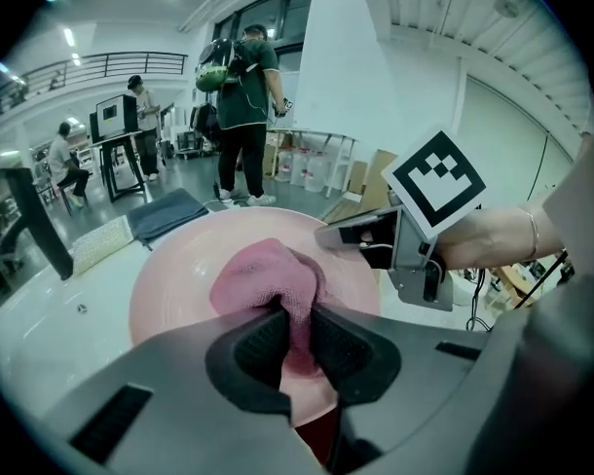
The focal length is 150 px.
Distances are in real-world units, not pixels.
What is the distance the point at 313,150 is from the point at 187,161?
3218mm

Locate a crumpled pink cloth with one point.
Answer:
(265, 277)

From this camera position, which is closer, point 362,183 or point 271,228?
point 271,228

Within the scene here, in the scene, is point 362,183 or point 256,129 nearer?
point 256,129

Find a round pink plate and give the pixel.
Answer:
[173,277]

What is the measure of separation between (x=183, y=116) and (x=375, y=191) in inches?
243.20

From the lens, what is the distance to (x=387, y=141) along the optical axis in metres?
1.656

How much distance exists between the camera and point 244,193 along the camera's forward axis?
5.252ft

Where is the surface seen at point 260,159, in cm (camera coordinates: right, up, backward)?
(-31.2, 66.7, -114.4)

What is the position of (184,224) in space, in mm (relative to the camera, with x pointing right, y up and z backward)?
(-207, 23, -234)

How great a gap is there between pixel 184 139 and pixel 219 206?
472.4 cm

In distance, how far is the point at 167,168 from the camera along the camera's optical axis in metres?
2.312

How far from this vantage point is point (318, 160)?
1.735 m

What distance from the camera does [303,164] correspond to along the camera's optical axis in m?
1.886

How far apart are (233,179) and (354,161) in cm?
175.2

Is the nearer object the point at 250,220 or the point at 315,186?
the point at 250,220

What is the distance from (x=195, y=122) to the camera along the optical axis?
2792 millimetres

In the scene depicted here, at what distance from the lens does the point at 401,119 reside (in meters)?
1.402

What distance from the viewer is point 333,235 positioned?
0.194 m
